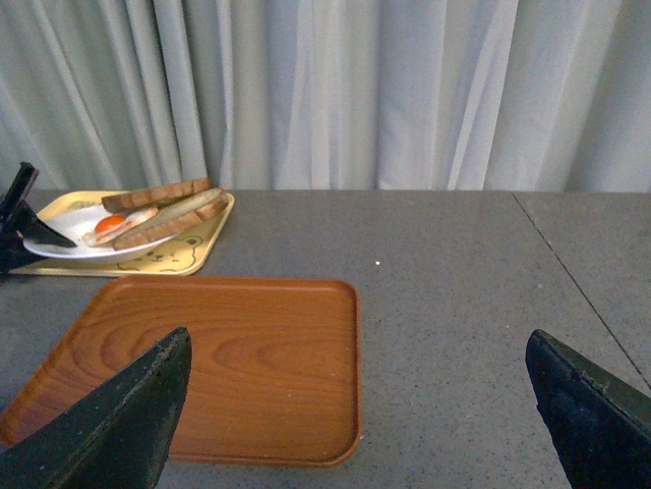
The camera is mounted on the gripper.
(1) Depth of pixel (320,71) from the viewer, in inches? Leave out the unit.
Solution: 23.5
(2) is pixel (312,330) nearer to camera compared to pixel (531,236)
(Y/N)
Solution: Y
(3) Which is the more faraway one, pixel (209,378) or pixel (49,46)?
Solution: pixel (49,46)
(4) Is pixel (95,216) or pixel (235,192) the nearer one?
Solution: pixel (95,216)
